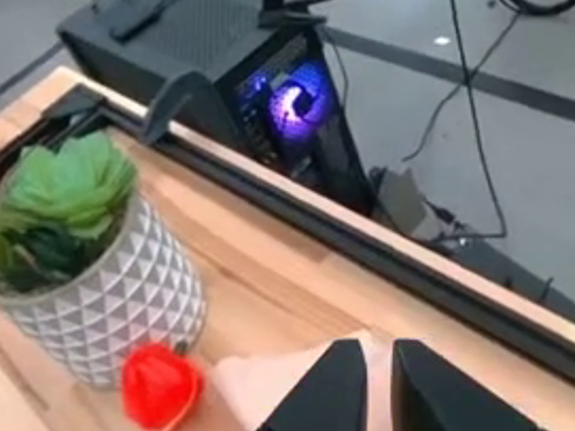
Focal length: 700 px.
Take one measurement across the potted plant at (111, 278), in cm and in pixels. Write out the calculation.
True size ≈ 17.4 cm
Opposite edges: (7, 179), (182, 345)
Size in the image = √((182 − 7)² + (345 − 179)²) = 241 px
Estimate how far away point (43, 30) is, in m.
3.041
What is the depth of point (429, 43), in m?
2.160
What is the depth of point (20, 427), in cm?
55.2
